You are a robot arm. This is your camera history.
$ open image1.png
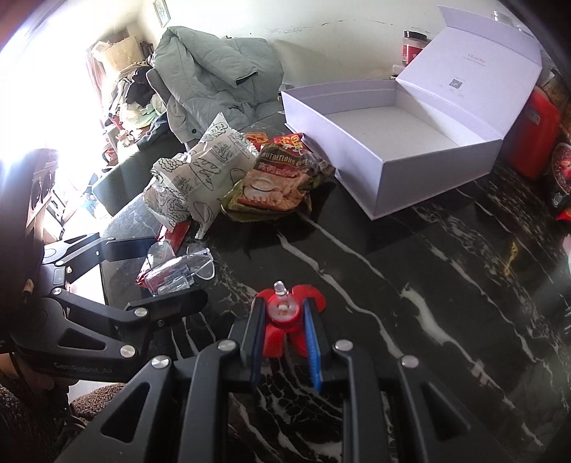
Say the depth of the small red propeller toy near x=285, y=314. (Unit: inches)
Roughly 4.4 in
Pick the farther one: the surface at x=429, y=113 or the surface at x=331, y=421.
The surface at x=429, y=113
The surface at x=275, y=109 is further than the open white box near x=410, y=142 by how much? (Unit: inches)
Roughly 22.0 in
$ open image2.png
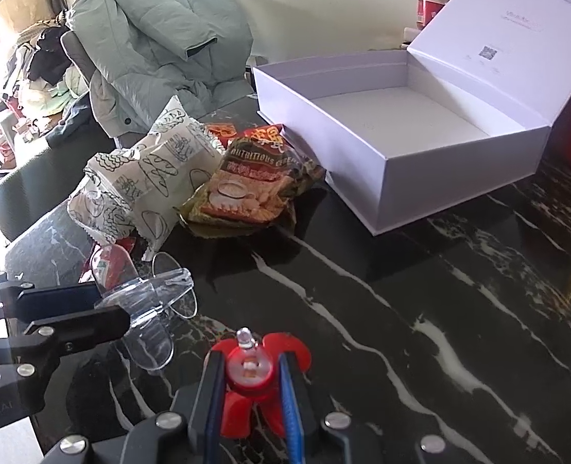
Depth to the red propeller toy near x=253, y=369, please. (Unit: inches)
Roughly 4.2 in
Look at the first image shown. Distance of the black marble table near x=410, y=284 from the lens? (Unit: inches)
Roughly 5.4 in
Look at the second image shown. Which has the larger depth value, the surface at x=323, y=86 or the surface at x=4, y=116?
The surface at x=4, y=116
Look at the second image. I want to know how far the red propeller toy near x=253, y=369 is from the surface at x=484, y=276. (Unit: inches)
Roughly 6.3 in
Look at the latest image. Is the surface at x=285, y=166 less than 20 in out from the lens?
Yes
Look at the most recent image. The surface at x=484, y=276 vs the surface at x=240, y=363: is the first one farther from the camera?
Yes
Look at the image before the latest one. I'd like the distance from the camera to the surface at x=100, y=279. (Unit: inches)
Roughly 7.8 in
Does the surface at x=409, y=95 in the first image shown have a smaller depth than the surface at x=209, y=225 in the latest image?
No
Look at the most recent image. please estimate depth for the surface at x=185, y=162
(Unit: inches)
Roughly 8.1 in
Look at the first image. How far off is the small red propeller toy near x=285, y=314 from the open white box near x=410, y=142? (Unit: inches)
Roughly 10.7 in
